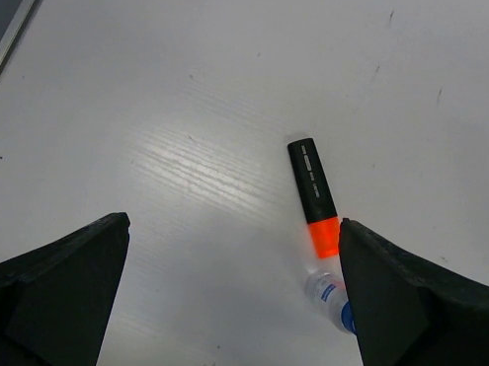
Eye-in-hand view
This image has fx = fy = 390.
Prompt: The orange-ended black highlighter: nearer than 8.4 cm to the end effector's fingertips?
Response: no

